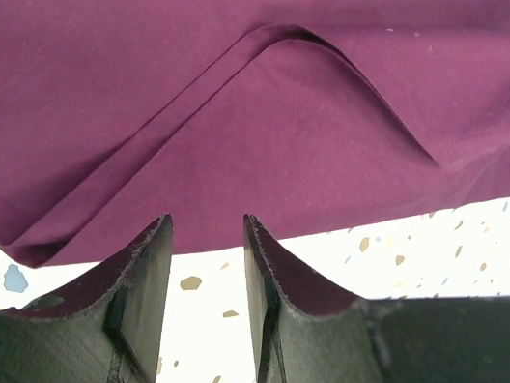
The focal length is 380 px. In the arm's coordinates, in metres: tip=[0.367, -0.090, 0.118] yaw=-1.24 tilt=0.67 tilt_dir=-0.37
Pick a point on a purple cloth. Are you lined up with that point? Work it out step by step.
Purple cloth: at (314, 76)
Going straight down, the gripper lands at: (138, 145)
Offset right in the picture: about 0.127 m
Offset up in the picture: about 0.036 m
Picture right, in the arm's axes = (cos(yaw), sin(yaw)) = (cos(-1.24), sin(-1.24)) = (0.325, -0.946)
Picture up, in the arm's axes = (-sin(yaw), cos(yaw)) = (0.946, 0.325)
Move = offset right * picture right + offset up * picture up = 0.127 * (0.325, -0.946) + 0.036 * (0.946, 0.325) = (0.075, -0.108) m
Goal = tip + move = (0.367, -0.090) + (0.075, -0.108) = (0.442, -0.198) m
Length of the move = sqrt(0.075^2 + (-0.108)^2) = 0.131 m
Lined up (within 0.02 m)? 0.131 >= 0.02, so no
